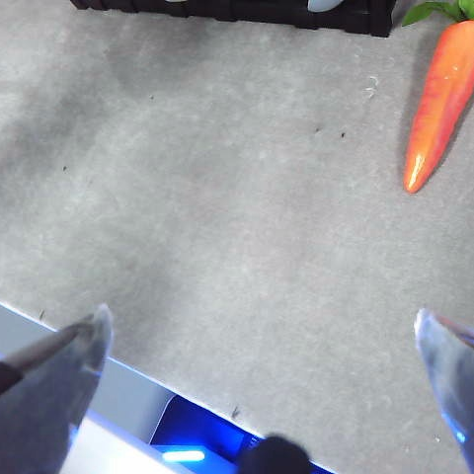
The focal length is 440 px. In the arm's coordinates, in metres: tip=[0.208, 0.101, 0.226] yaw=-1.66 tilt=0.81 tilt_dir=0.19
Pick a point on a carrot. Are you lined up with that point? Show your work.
Carrot: at (445, 94)
Spot straight below the gripper: (347, 384)
Gap right in the image ~ 0.091 m
Gap up in the image ~ 0.207 m
Image right, in the arm's axes = (cos(yaw), sin(yaw)) = (cos(-1.66), sin(-1.66)) = (-0.089, -0.996)
Image up, in the arm's axes = (-sin(yaw), cos(yaw)) = (0.996, -0.089)
Move = gap right * image right + gap up * image up = 0.091 * (-0.089, -0.996) + 0.207 * (0.996, -0.089) = (0.198, -0.109) m
Goal = tip + move = (0.208, 0.101) + (0.198, -0.109) = (0.406, -0.008) m
Length of the move = sqrt(0.198**2 + (-0.109)**2) = 0.226 m
Lined up (within 0.02 m)? 0.226 >= 0.02, so no
